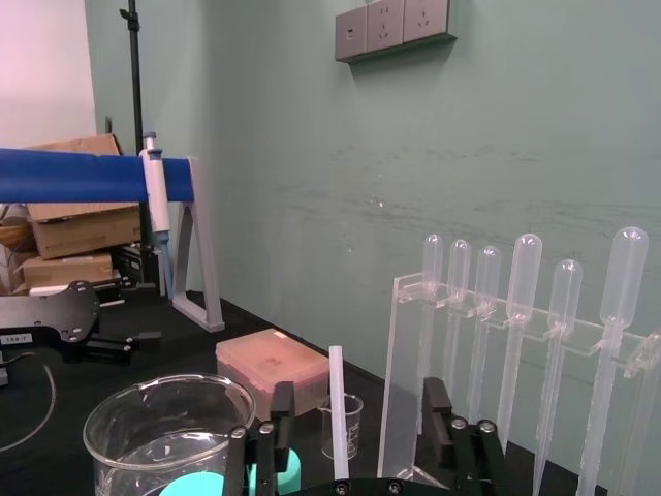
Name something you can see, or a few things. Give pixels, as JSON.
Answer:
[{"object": "rod", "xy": [337, 404]}]

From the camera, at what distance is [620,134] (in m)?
0.526

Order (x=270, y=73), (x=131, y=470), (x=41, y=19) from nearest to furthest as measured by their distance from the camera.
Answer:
(x=131, y=470) → (x=270, y=73) → (x=41, y=19)

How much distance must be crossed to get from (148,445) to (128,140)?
200.7 centimetres

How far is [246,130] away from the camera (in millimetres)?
1164

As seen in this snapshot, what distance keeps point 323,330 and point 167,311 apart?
414 mm

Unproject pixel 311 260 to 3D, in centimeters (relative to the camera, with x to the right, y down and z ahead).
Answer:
(-5.8, 1.6, 102.6)

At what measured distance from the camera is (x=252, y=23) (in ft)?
3.530

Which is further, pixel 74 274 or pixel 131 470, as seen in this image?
pixel 74 274

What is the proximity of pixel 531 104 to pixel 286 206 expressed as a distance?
2.088 feet

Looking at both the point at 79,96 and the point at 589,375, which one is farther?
the point at 79,96

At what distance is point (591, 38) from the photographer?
1.755ft

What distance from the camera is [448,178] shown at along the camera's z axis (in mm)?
716

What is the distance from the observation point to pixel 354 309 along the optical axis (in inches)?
36.78

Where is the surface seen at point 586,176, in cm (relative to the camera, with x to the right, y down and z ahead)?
(34.9, -10.9, 56.0)

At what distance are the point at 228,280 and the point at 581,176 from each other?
107.4cm

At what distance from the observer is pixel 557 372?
228mm

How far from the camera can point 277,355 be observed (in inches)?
18.13
